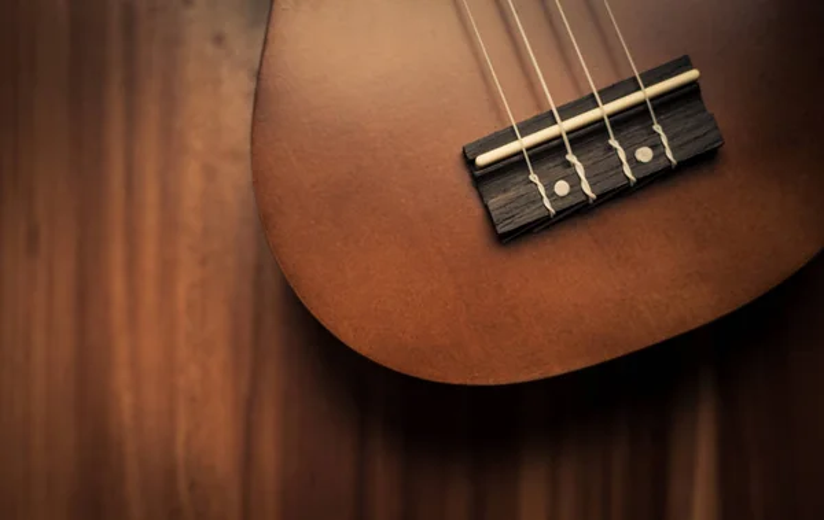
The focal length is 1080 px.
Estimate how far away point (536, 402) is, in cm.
35.5
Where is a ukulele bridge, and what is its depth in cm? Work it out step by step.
Location: (592, 150)
Edges: (482, 196), (702, 103)
Apparent size = sqrt((702 - 482)**2 + (196 - 103)**2) = 239 px
Physical size ~ 6.8 cm
Depth = focal length * physical size / apparent size = 1080 * 6.8 / 239 = 30.7 cm
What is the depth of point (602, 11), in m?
0.314
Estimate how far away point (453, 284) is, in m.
0.307
